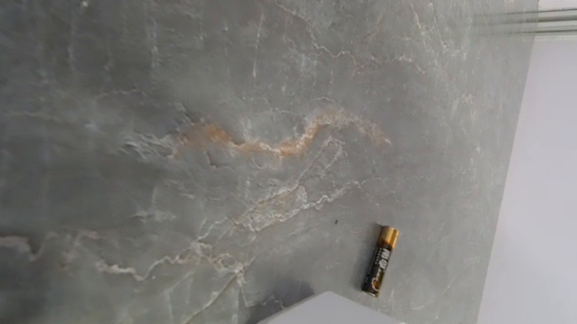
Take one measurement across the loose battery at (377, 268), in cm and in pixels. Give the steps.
Physical span ≈ 4.2 cm
Edge pixels: (369, 293), (391, 226)
Apparent span = √((391 - 369)² + (293 - 226)²) = 71 px
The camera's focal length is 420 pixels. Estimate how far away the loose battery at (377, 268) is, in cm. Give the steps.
Distance = focal length · physical span / apparent span = 420 · 4.2 / 71 = 24.8 cm
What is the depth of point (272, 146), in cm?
16.9
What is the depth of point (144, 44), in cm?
11.7
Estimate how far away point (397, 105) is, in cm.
26.6
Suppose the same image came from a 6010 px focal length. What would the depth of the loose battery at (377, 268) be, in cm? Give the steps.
Distance = focal length · physical span / apparent span = 6010 · 4.2 / 71 = 355.5 cm
